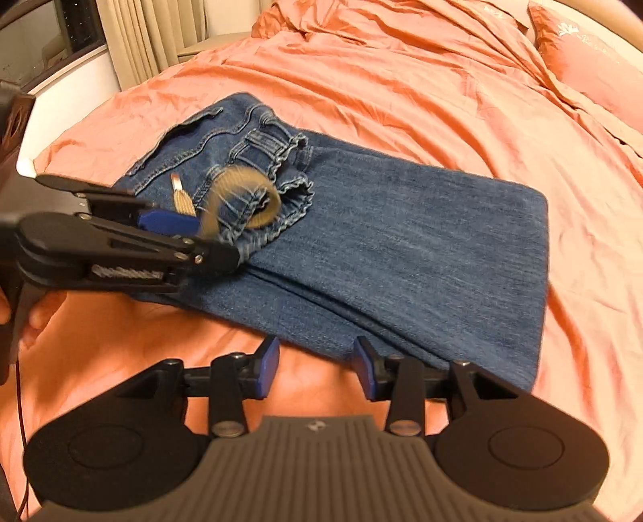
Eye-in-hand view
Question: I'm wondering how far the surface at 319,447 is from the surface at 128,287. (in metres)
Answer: The surface at 319,447 lies at a distance from the surface at 128,287 of about 0.127 m.

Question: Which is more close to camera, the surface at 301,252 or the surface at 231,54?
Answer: In this photo, of the surface at 301,252 and the surface at 231,54, the one closer to the camera is the surface at 301,252.

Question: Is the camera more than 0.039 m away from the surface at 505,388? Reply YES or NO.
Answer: YES

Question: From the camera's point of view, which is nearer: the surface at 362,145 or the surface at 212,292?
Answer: Looking at the surface at 362,145 and the surface at 212,292, what sits nearer the lens is the surface at 212,292.

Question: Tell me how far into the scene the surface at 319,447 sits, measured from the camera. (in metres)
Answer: The estimated depth of the surface at 319,447 from the camera is 0.051 m.

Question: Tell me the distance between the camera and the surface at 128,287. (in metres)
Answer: From the lens, the surface at 128,287 is about 0.129 m away.

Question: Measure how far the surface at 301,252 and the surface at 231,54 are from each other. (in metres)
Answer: The segment joining the surface at 301,252 and the surface at 231,54 has a length of 0.741 m.

